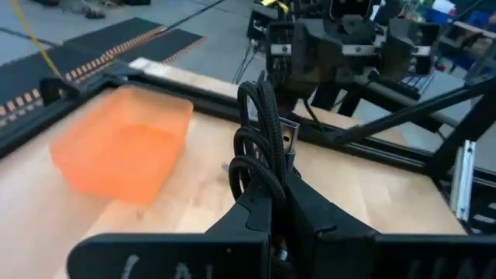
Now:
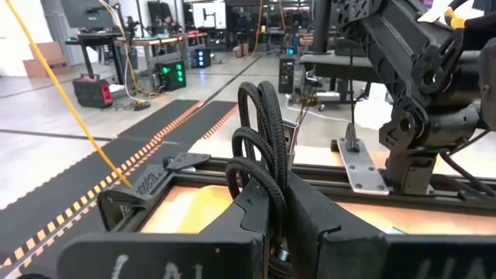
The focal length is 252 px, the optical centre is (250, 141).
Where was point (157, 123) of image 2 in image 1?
[112, 39]
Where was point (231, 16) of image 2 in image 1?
out of view
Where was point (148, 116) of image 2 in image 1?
[102, 29]
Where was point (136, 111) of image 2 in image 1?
[87, 19]
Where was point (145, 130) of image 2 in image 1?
[96, 43]
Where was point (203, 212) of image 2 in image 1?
[123, 103]
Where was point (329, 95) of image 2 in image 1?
hidden
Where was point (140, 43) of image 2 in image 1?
out of view
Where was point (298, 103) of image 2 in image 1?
[263, 52]
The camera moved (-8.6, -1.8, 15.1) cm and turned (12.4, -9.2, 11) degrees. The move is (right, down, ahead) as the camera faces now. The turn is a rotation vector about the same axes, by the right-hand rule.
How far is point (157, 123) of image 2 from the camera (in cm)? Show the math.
Same point in image 1: (112, 39)
Lens distortion: small
Corrected for the turn = (112, 39) rotated by (-12.4, 9.2, -11) degrees = (156, 124)
Disparity in x = 156 - 157 = -1 px, too small to triangulate
Depth by eye ≈ 286.7 cm
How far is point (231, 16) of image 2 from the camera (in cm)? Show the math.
Same point in image 1: out of view, so can't triangulate
Depth by eye ≈ 528.1 cm
